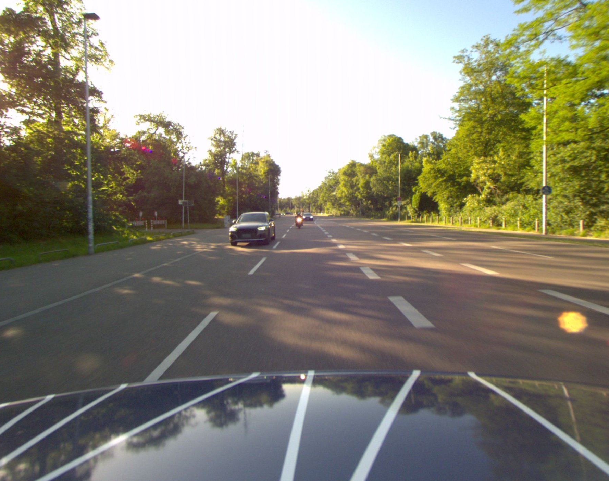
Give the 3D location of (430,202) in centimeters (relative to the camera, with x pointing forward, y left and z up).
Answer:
(4083, -1679, 518)

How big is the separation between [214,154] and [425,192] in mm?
54541

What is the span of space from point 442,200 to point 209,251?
2861 cm

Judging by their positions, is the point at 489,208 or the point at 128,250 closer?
the point at 128,250

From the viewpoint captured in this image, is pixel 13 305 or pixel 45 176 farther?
pixel 45 176

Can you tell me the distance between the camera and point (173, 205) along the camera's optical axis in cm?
3642

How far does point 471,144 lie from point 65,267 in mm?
36027

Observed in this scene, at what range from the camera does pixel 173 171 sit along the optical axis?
126 feet

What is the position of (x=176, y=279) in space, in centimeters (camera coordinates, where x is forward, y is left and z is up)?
(848, 339, -100)

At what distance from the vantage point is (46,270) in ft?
34.8

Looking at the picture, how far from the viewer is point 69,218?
18247mm

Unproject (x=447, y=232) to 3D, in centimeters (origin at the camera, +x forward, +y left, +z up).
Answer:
(1954, -905, 55)

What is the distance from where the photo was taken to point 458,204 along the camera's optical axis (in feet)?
125

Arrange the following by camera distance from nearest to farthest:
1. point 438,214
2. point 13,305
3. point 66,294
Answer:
1. point 13,305
2. point 66,294
3. point 438,214

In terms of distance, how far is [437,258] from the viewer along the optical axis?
9958 mm

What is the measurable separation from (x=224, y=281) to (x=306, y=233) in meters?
15.5

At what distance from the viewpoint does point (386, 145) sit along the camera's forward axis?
71321 millimetres

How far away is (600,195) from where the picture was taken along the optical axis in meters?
17.9

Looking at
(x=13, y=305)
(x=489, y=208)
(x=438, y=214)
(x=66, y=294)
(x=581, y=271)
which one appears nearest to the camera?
(x=13, y=305)

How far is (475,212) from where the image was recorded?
28.5 metres

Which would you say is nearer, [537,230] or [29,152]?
[29,152]

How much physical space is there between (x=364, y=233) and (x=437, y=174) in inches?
759

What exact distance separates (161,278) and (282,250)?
593 centimetres
